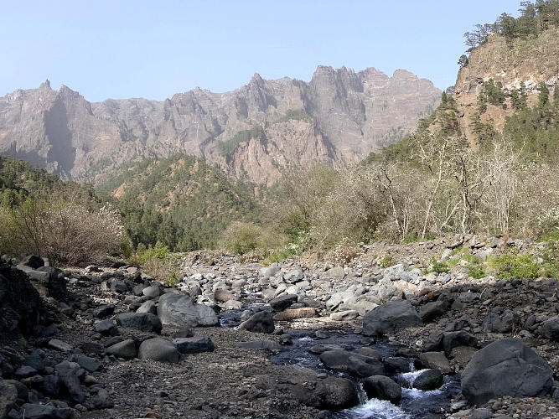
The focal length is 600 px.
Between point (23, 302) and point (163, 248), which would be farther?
point (163, 248)

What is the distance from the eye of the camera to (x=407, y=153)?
162ft

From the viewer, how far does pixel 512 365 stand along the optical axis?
6.83 m

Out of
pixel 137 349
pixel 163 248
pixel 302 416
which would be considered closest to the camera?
pixel 302 416

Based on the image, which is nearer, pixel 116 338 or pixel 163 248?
pixel 116 338

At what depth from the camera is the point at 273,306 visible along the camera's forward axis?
13141 millimetres

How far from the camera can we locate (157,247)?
22.1m

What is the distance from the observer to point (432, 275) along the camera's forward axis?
1438 cm

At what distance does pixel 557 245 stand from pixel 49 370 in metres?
11.2

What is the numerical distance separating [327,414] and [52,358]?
3.44m

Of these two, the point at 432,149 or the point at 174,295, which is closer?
the point at 174,295

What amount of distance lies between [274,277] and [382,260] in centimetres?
342

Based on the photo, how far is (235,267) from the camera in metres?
23.7

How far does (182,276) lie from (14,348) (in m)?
12.3

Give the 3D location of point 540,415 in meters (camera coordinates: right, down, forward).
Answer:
(2.68, 2.11, 5.95)

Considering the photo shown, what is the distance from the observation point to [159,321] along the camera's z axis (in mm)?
10028

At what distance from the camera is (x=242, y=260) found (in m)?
28.5

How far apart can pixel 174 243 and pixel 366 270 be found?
178ft

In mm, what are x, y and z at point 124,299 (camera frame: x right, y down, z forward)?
(-3157, 1867, 12638)

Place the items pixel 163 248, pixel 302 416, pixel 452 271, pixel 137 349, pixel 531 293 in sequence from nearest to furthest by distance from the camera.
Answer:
1. pixel 302 416
2. pixel 137 349
3. pixel 531 293
4. pixel 452 271
5. pixel 163 248

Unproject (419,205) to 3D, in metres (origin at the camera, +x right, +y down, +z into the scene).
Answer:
(5.66, -0.14, 23.76)

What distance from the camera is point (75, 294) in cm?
1171

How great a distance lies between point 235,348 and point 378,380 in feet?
8.93
